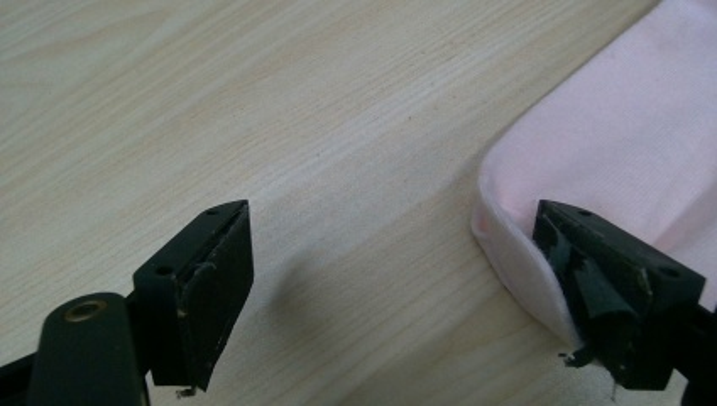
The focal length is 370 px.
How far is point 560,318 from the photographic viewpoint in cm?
7.9

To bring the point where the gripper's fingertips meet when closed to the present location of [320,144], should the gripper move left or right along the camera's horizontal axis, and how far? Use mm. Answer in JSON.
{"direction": "left", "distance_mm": 23}

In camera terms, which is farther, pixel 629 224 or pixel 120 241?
pixel 120 241

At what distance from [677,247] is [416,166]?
0.07 m

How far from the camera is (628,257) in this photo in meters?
0.07

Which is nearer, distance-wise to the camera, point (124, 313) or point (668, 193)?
point (124, 313)

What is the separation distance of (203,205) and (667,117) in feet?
0.51

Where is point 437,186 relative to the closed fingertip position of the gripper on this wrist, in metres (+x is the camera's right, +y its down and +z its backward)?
(0.016, -0.013, -0.005)

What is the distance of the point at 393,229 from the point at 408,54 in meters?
0.07

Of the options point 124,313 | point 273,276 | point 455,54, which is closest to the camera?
point 124,313

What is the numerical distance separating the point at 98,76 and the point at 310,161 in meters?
0.10

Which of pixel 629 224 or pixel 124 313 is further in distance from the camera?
pixel 629 224

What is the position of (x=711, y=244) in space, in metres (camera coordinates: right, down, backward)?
(0.093, 0.011, -0.096)

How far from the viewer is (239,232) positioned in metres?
0.09

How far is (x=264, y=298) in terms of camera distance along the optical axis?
0.11 metres

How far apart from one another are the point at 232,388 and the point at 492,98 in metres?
0.12

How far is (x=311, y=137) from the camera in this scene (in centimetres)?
12.9

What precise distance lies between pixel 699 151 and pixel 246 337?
0.492 ft

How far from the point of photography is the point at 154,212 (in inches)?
4.94

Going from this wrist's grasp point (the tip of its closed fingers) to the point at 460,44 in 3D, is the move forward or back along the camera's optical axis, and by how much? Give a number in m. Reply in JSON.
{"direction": "forward", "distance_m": 0.023}

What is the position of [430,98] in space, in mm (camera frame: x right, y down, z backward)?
(25, -37, -130)

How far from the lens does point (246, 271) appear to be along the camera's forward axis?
94 millimetres

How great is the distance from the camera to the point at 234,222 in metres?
0.09

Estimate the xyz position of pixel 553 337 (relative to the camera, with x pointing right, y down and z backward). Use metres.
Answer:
(0.054, 0.037, -0.101)

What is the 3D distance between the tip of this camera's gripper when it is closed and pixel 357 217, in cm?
1.1

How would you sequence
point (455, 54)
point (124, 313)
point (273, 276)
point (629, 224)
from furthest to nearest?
point (455, 54)
point (273, 276)
point (629, 224)
point (124, 313)

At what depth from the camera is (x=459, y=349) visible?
0.10 meters
